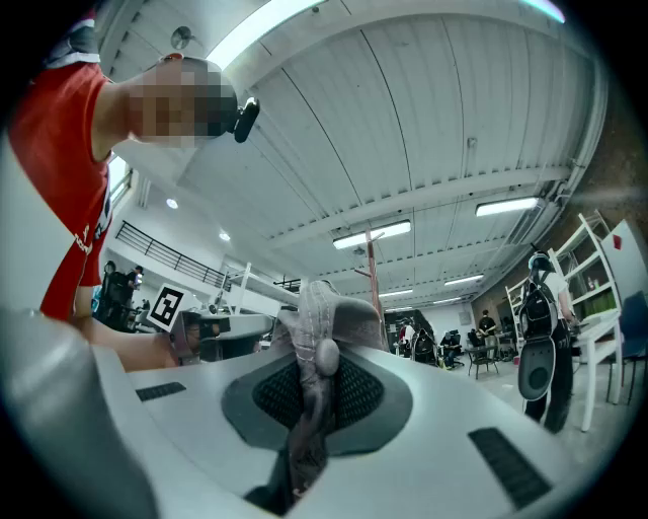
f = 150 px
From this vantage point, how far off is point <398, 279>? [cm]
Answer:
Its depth is about 443.1 cm.
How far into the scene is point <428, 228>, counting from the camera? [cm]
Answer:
I'd estimate 243.5 cm.
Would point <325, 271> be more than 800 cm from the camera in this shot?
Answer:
no
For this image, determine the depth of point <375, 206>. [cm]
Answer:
Estimated at 201.8 cm.
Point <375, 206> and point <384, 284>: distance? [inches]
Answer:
That's roughly 135.6 in.
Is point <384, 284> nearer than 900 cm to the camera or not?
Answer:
yes
